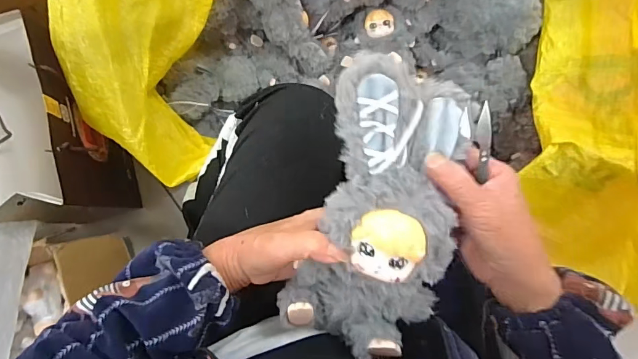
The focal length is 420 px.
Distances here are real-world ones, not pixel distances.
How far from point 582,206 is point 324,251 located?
0.490 m

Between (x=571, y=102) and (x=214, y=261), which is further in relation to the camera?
(x=571, y=102)

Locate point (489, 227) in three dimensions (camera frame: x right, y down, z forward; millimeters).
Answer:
(121, 34, 314)

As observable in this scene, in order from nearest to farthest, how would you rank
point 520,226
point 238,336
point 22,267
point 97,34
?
point 520,226 < point 238,336 < point 22,267 < point 97,34

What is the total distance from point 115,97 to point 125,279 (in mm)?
293

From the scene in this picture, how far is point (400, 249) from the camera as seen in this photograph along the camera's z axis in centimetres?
29.6

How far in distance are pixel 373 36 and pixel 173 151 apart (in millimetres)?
394

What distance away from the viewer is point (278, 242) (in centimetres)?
31.3

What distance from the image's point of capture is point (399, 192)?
29.8 cm

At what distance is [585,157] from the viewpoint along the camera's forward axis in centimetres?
57.1

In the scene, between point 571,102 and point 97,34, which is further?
point 571,102

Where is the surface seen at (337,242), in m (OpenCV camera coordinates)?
(0.012, 0.046, 0.307)

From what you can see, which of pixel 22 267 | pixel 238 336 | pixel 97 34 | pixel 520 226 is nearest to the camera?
pixel 520 226

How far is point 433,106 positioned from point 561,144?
0.342 meters

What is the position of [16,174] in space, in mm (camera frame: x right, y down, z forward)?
(-461, -7, 588)

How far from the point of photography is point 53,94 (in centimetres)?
55.0

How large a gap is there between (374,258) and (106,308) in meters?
0.206

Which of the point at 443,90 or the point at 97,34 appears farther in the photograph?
the point at 97,34

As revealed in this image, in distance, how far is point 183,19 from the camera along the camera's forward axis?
61.0 centimetres

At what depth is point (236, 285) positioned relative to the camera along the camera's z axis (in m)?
0.353

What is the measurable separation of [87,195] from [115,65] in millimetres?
189

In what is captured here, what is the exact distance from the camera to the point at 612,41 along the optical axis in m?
0.636

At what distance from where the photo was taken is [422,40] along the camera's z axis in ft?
2.462
